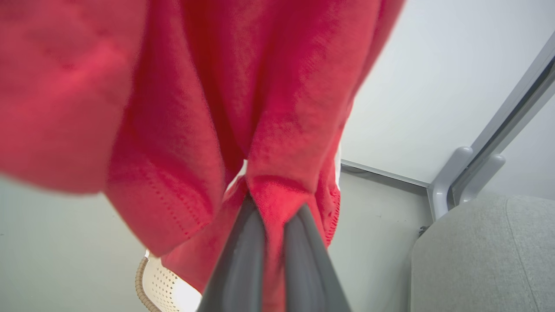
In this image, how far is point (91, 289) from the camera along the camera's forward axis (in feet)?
1.564

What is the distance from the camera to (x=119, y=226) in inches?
23.58

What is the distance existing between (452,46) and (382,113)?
203mm

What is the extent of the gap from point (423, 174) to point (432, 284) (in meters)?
0.394

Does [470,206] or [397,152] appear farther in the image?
[397,152]

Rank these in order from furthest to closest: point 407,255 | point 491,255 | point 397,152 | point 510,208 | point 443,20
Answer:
1. point 397,152
2. point 407,255
3. point 443,20
4. point 510,208
5. point 491,255

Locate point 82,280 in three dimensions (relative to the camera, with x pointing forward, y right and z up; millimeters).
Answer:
(490, -475, -310)

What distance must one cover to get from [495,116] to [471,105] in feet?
0.207

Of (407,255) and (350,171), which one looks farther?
(350,171)

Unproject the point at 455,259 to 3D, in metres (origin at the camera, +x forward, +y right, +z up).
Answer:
(0.306, 0.272, -0.160)

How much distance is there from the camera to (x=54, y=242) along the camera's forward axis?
1.814ft

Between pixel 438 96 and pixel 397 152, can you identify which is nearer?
pixel 438 96

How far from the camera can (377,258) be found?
0.559 meters

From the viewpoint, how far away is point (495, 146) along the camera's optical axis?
51.1 cm

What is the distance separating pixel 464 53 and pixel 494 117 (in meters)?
0.178

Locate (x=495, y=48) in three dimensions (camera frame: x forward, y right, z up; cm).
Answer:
(40.0, 44.5, 21.5)

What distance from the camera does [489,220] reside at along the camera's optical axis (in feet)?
0.973

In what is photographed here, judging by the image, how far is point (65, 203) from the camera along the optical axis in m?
0.648

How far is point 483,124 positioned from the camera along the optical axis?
0.493 m

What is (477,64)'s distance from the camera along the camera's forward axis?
0.429 meters

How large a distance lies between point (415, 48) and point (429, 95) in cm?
12.0

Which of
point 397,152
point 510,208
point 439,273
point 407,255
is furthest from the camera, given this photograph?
point 397,152

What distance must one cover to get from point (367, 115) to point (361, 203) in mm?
287
